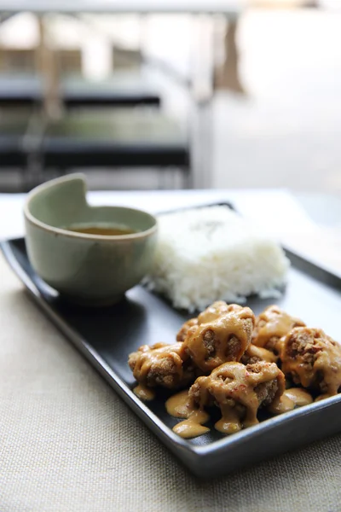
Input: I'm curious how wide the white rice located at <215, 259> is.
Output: 95 millimeters
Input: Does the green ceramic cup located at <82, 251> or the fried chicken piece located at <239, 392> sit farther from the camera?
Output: the green ceramic cup
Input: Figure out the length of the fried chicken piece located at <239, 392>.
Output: 50 millimeters
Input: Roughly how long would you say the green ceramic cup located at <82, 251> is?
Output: 90 millimeters
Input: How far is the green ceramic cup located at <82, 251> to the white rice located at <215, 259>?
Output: 117 millimeters
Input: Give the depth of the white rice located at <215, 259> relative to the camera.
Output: 734 millimeters
